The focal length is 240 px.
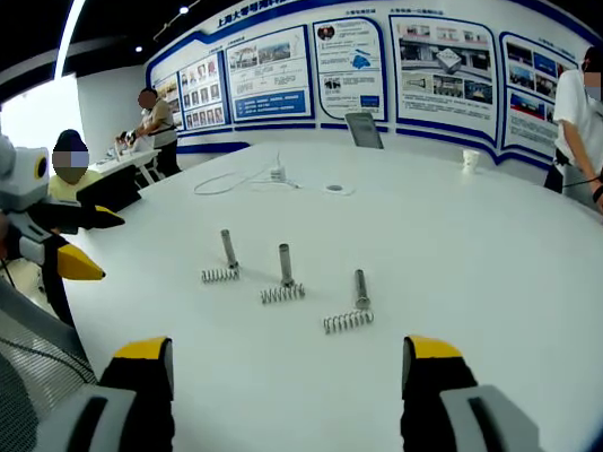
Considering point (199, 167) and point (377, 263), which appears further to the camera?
point (199, 167)

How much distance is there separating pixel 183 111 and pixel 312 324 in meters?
4.076

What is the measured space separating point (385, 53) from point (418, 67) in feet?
1.039

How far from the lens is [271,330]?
0.762ft

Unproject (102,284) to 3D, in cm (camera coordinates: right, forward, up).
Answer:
(-33.4, 28.6, -9.8)

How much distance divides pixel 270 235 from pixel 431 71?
209.8cm

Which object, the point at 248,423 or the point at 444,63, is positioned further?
the point at 444,63

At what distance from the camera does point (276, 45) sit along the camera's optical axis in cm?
204.3

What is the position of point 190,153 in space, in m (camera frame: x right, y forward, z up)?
(-1.899, 3.628, 1.264)

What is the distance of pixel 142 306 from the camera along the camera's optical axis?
25.4cm

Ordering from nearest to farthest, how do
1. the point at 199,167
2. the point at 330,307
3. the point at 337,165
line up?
the point at 330,307, the point at 337,165, the point at 199,167

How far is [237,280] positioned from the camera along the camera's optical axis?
0.304 meters

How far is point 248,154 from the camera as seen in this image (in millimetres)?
1067

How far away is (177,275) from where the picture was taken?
315 millimetres

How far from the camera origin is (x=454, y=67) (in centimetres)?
135.8

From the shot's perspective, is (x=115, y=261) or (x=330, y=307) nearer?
(x=330, y=307)

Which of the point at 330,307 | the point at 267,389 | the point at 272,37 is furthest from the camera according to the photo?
the point at 272,37

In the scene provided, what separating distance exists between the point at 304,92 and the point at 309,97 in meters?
0.090

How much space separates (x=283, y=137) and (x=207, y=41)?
6.238 ft

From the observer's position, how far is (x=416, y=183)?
612mm

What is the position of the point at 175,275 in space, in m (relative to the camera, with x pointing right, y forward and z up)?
(-0.188, 0.316, -0.074)

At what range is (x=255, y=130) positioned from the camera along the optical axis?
275.3 cm

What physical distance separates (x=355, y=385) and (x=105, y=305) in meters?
0.345
